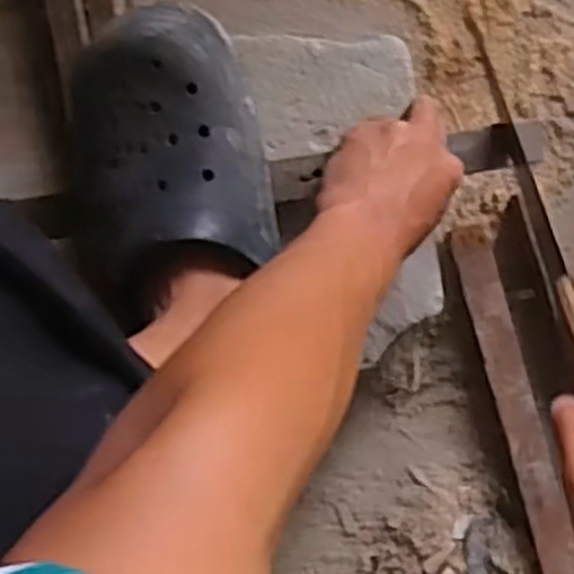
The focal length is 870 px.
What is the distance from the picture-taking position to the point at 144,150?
53.6 cm

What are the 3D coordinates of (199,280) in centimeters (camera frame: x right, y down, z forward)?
(-4.9, -0.5, 51.2)

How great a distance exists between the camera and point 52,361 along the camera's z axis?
37.9 cm

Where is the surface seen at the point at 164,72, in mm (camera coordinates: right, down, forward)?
(-71, -127, 522)

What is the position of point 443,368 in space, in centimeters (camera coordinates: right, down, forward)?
(12.4, 6.3, 67.9)

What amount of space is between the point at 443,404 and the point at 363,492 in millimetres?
93

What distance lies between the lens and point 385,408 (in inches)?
27.08

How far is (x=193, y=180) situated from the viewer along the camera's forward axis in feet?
1.724

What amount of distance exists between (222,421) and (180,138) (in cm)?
29.3

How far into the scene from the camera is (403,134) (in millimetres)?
515

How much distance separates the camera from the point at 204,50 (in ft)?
1.723

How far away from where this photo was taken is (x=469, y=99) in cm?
66.9

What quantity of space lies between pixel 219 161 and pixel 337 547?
1.092 feet

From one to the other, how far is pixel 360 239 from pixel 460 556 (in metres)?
0.341

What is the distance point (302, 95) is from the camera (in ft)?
2.043

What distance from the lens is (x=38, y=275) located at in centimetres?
39.6
